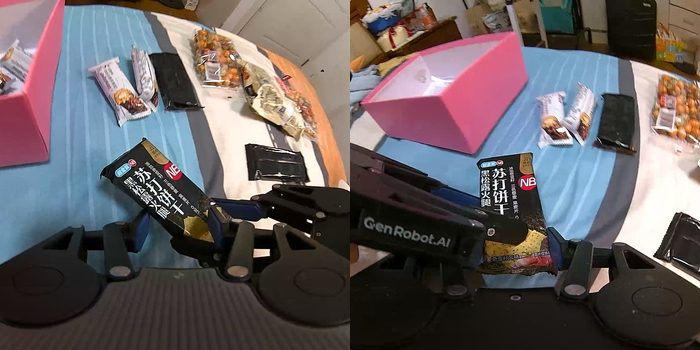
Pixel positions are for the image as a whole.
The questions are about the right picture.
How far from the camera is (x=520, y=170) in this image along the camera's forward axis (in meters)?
0.180

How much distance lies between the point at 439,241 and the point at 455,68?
459mm

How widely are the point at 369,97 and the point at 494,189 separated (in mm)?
394

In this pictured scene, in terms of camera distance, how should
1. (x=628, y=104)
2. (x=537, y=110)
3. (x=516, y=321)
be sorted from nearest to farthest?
(x=516, y=321) → (x=628, y=104) → (x=537, y=110)

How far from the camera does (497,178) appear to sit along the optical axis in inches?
6.90

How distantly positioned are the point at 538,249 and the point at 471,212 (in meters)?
0.059

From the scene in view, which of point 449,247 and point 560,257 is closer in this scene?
point 449,247

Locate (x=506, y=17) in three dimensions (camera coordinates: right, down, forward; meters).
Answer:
(-0.128, -1.243, 1.210)

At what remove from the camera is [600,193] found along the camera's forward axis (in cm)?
22.2

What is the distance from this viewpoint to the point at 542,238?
137 millimetres

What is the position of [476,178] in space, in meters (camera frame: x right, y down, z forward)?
(-0.065, 0.005, 0.270)

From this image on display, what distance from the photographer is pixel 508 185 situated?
0.170m

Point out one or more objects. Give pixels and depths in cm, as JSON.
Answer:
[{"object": "open pink cardboard box", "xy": [463, 108], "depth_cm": 24.1}]

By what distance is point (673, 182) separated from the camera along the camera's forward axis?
0.203 meters

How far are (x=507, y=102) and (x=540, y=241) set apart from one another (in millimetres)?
267

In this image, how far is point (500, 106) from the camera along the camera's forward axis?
1.045 ft

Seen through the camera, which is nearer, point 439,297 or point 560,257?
point 439,297

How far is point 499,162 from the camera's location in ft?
0.613
